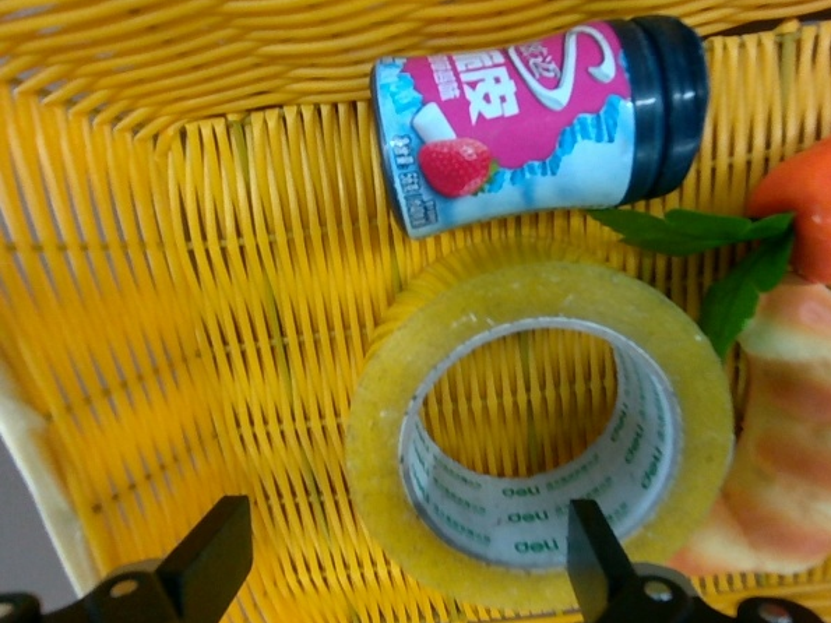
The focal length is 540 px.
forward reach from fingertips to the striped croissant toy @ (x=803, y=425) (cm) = 1.2
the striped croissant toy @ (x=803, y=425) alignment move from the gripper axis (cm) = 12.6 to the right / 2.2 up
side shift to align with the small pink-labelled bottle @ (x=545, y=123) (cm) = 3.3 to the right
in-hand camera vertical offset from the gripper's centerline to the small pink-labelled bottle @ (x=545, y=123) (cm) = 10.9 up
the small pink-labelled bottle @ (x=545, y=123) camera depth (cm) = 12.9
